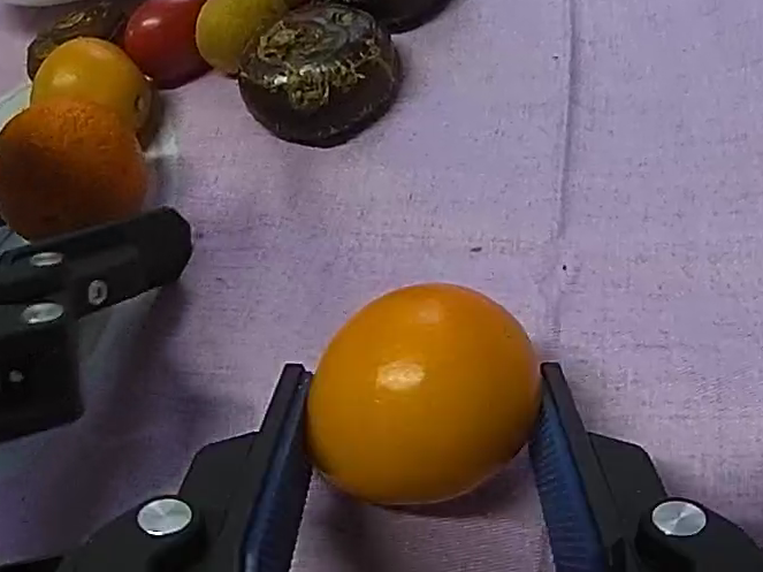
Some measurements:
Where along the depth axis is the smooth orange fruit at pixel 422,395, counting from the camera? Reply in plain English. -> Around 99 millimeters.
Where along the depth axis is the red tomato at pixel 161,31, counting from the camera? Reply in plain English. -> Around 205 millimeters.
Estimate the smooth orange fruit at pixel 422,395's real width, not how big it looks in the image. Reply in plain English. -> Something like 36 millimeters.
